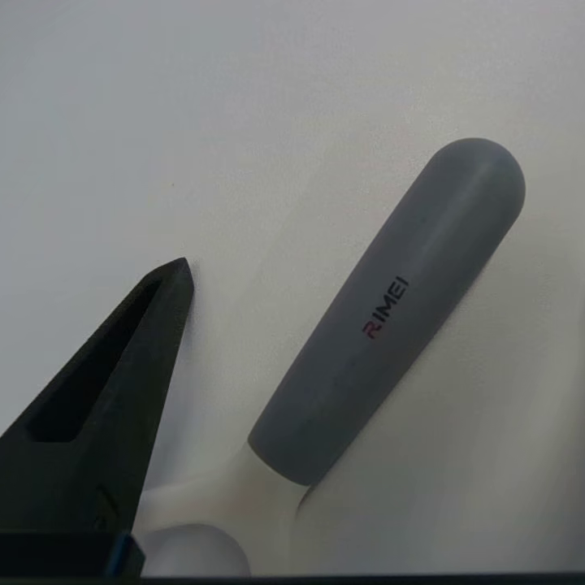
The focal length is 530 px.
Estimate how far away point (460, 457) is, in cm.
12.9
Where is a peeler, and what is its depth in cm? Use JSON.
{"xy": [397, 309], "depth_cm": 11.2}
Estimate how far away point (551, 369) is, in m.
0.132
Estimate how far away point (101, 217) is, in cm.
13.8
